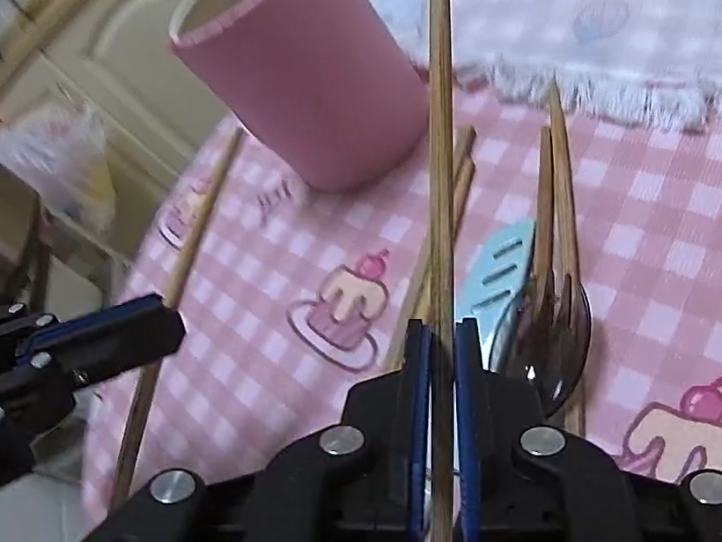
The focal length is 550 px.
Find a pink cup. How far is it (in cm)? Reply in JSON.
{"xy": [303, 60], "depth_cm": 20.7}
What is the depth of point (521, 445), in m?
0.078
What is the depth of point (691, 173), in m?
0.188
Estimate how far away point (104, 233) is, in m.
1.105
